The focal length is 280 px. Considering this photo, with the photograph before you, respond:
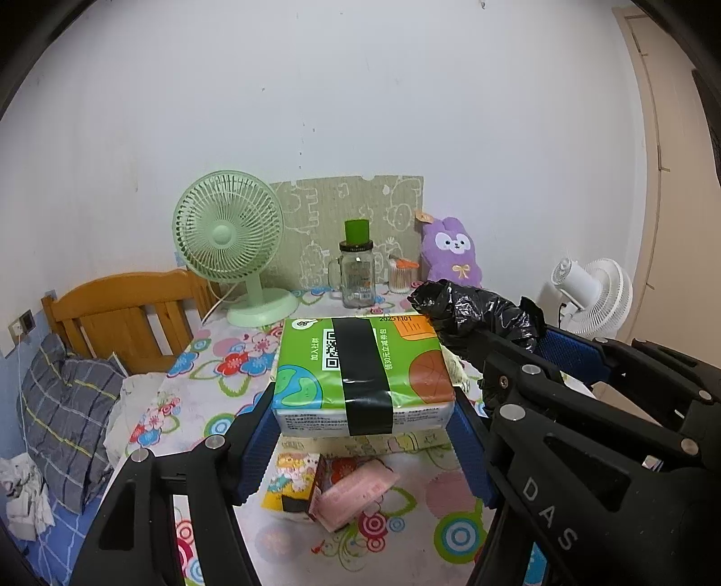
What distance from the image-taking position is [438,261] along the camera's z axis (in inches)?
24.23

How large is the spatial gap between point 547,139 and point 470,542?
964 mm

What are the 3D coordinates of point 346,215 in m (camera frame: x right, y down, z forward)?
(-0.041, -0.246, 0.655)

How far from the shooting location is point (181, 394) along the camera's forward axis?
0.366 metres

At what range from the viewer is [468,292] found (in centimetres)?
12.2

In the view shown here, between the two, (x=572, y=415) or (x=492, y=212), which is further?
(x=492, y=212)

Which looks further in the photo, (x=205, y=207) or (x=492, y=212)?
(x=492, y=212)

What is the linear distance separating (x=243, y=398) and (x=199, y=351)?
0.612ft

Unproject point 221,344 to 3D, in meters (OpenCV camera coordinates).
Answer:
(-0.281, 0.058, 0.497)

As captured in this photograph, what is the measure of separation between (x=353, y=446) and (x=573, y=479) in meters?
0.257

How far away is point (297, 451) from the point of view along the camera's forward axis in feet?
0.854

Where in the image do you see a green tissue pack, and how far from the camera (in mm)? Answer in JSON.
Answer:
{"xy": [361, 370], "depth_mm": 109}

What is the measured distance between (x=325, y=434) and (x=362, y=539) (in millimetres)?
186

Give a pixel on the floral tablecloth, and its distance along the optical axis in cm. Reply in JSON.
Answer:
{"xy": [216, 361], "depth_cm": 45.0}

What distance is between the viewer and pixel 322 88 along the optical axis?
494 mm

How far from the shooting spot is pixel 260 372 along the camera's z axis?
1.388 ft

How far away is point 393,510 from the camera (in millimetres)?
222

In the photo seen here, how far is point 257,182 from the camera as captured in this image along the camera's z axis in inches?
16.11

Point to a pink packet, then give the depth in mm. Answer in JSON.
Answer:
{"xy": [356, 494], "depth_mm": 232}

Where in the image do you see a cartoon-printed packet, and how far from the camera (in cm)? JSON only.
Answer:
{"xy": [289, 473], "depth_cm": 23.5}

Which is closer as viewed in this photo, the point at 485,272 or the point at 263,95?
the point at 263,95
